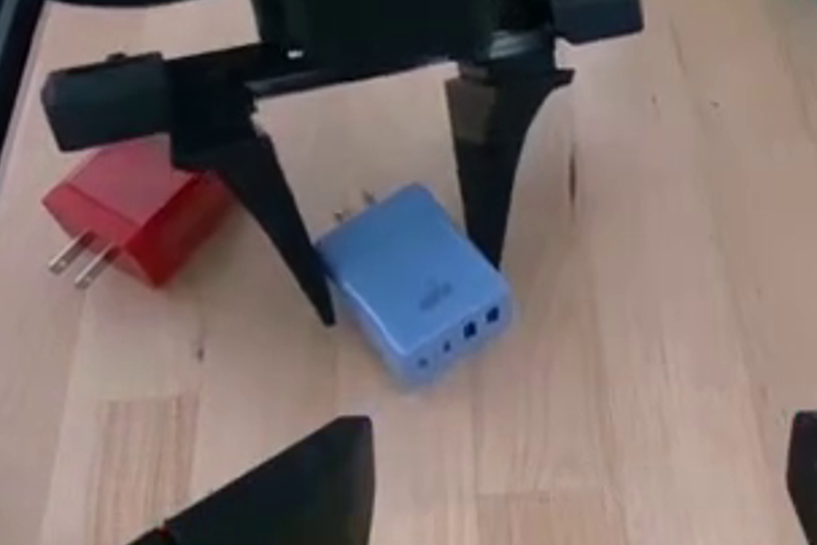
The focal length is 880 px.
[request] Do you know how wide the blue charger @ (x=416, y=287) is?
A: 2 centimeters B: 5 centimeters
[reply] B
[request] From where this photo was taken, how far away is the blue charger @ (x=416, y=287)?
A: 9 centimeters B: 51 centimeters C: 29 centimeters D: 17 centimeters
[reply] C
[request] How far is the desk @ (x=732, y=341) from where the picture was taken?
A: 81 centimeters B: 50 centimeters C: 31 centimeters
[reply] C
